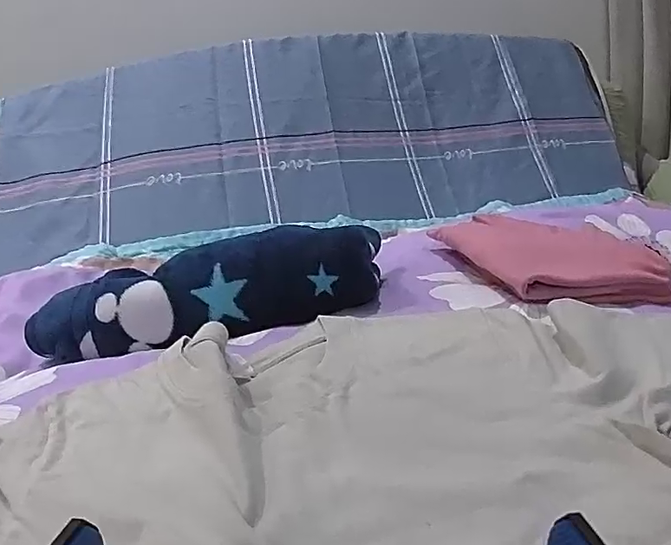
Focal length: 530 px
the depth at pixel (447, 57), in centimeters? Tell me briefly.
Pixel (447, 57) has a depth from the camera of 121.0 cm.
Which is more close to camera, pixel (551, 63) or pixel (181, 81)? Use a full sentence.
Of pixel (551, 63) and pixel (181, 81), nearest the camera position is pixel (181, 81).
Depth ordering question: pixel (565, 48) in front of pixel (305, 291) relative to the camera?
no
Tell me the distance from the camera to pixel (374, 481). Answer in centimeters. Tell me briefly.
The image puts pixel (374, 481) at a depth of 27.1 cm.
